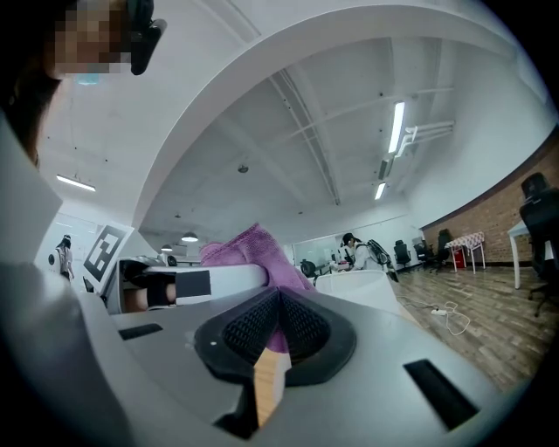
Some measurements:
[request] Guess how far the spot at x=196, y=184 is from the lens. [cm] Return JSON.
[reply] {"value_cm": 353}
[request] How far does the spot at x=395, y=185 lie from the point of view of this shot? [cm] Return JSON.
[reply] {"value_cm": 407}
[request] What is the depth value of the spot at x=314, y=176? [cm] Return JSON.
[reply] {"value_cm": 400}
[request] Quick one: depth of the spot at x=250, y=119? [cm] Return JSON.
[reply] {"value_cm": 209}
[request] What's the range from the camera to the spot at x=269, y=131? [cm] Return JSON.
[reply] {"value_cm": 241}
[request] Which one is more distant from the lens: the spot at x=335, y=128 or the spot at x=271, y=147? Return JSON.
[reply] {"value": "spot at x=271, y=147"}
